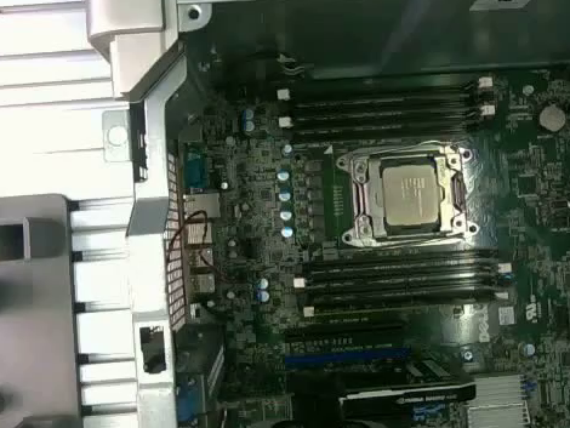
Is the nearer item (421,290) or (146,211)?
(146,211)

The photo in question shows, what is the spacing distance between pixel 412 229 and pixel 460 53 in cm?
12.7

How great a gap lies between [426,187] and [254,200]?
0.416 ft

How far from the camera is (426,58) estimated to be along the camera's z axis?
1.097 feet

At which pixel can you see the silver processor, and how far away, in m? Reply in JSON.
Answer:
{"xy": [406, 193], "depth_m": 0.352}

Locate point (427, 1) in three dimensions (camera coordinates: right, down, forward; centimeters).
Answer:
(6.9, -10.3, 23.2)

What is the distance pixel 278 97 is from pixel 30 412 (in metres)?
0.30

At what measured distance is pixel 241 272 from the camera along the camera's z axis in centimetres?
35.4

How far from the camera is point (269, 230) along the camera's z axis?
35.6cm

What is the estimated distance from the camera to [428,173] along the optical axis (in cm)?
35.3

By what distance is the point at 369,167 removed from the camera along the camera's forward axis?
353 millimetres

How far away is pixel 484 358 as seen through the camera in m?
0.36

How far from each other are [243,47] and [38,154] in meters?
0.20

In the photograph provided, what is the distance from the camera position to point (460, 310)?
35.7 centimetres

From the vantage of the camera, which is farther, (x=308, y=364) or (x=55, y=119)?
(x=55, y=119)

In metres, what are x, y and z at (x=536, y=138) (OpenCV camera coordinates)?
(0.191, -0.057, 0.363)

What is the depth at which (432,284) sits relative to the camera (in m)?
0.36
